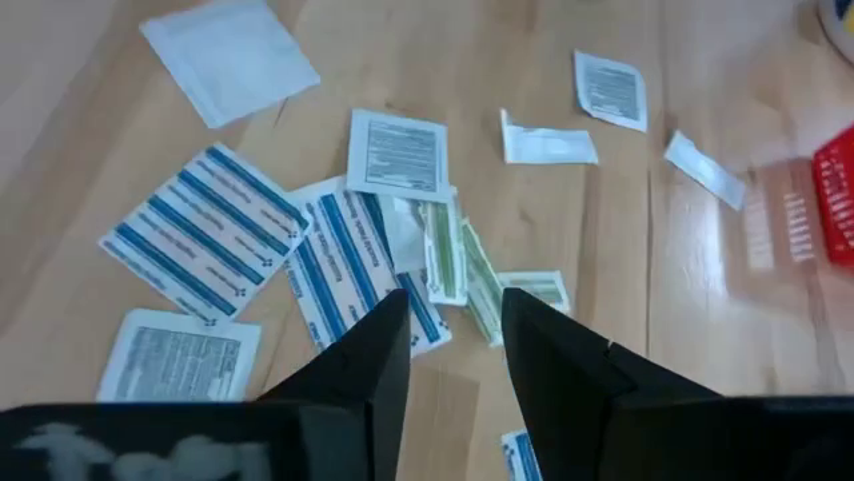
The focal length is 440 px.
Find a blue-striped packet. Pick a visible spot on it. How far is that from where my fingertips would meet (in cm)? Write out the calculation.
Where the fingertips would meet: at (466, 314), depth ≈ 10.9 cm
Blue-striped packet: at (208, 238), depth ≈ 18.0 cm
Forward = object depth − fingertip depth = 18.0 − 10.9 = 7.1 cm
Right of the fingertips ≈ -10.0 cm
Down from the fingertips ≈ -1.9 cm
Total distance = √(forward² + right² + down²) = √(7.1² + (-10.0)² + (-1.9)²) = 12.4 cm
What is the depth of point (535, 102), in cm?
25.7
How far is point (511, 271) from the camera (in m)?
0.22
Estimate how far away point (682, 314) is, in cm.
23.7
